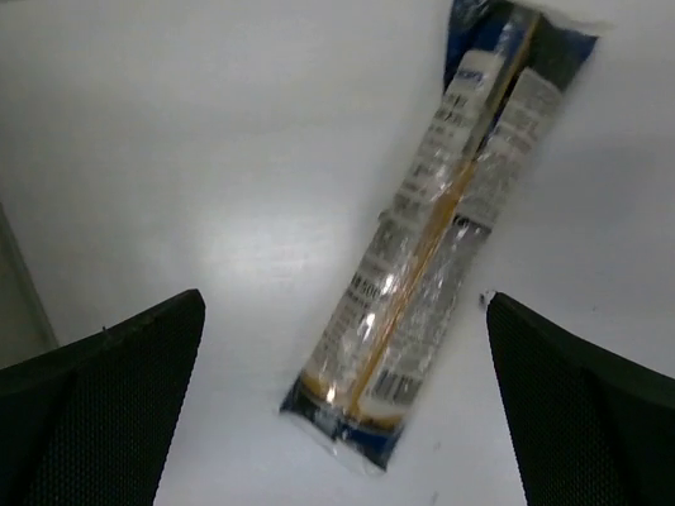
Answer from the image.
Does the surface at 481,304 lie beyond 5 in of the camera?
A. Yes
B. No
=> A.
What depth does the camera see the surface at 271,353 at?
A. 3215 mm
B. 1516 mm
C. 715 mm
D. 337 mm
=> D.
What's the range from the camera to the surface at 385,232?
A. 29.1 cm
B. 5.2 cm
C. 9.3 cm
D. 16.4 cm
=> A.
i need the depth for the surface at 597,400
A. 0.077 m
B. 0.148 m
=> A.
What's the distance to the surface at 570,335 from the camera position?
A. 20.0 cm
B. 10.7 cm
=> B.
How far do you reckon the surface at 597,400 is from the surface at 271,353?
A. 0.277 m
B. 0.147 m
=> A.
